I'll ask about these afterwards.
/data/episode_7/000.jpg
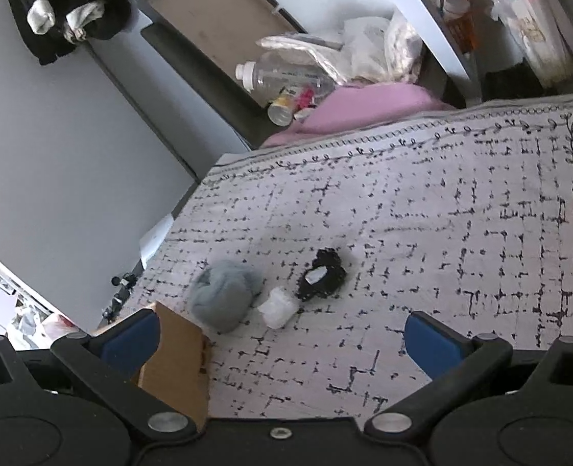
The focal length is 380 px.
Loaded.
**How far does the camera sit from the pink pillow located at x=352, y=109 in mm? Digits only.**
659

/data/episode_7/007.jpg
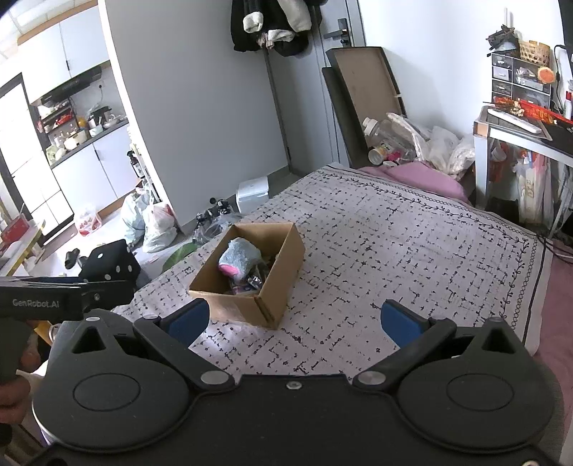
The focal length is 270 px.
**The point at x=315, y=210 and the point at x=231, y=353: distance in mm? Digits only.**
433

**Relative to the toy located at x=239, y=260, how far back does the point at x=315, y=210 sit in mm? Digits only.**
230

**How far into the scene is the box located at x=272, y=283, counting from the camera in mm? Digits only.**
442

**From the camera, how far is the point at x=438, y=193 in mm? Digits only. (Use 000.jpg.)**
417

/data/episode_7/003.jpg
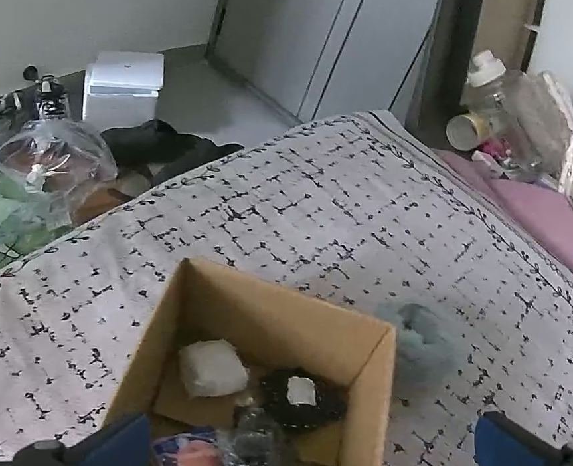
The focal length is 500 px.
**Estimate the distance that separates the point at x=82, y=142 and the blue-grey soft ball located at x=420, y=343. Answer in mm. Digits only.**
938

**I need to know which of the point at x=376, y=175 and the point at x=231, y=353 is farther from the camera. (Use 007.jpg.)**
point at x=376, y=175

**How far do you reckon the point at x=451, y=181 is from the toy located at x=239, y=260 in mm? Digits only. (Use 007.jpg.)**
644

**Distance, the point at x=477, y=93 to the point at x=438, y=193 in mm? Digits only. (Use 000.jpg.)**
444

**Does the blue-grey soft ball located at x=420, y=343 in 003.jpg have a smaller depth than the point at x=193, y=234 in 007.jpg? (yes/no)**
Yes.

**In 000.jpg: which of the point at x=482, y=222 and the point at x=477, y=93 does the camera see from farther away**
point at x=477, y=93

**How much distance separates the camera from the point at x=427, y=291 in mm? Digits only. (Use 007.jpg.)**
436

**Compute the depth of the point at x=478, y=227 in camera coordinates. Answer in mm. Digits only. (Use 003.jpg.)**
580

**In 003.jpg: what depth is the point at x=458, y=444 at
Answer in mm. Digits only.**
375

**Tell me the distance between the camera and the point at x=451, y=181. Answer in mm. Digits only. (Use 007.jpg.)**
690

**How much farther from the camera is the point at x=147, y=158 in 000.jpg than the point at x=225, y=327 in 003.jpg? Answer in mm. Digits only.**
1322

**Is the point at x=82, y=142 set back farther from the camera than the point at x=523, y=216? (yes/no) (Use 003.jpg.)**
Yes.

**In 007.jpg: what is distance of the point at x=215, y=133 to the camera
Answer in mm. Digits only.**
1508

